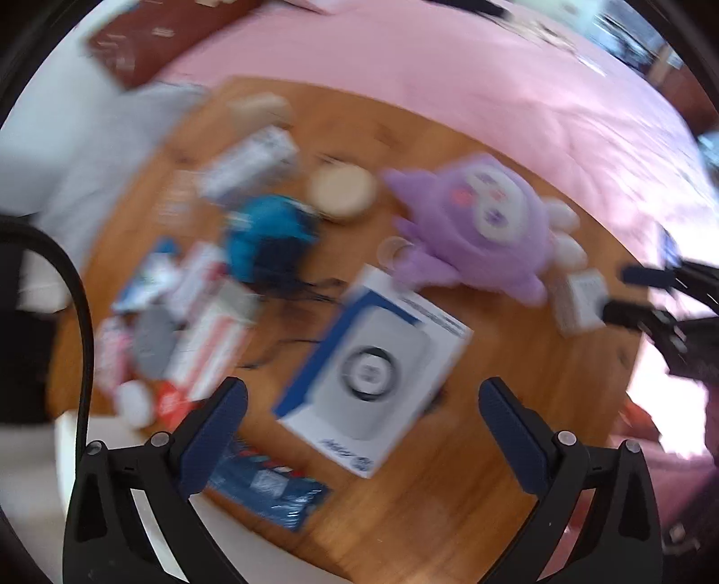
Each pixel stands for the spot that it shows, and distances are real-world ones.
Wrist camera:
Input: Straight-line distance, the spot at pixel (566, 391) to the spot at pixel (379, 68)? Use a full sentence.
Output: The Euclidean distance from the spot at pixel (566, 391) to the spot at pixel (379, 68) measures 26.3 in.
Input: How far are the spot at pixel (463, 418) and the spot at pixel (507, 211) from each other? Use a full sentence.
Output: The spot at pixel (507, 211) lies at a distance from the spot at pixel (463, 418) of about 6.4 in.
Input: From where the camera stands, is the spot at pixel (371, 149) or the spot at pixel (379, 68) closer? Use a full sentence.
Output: Between the spot at pixel (371, 149) and the spot at pixel (379, 68), the one that comes first in depth is the spot at pixel (371, 149).
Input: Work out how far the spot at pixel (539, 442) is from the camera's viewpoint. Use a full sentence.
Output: The camera sees the spot at pixel (539, 442) at a depth of 2.5 in.
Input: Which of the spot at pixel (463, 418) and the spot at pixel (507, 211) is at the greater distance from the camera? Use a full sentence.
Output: Given the spot at pixel (463, 418) and the spot at pixel (507, 211), the farther one from the lens is the spot at pixel (463, 418).
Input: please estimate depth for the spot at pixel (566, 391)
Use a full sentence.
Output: The spot at pixel (566, 391) has a depth from the camera of 7.5 in.
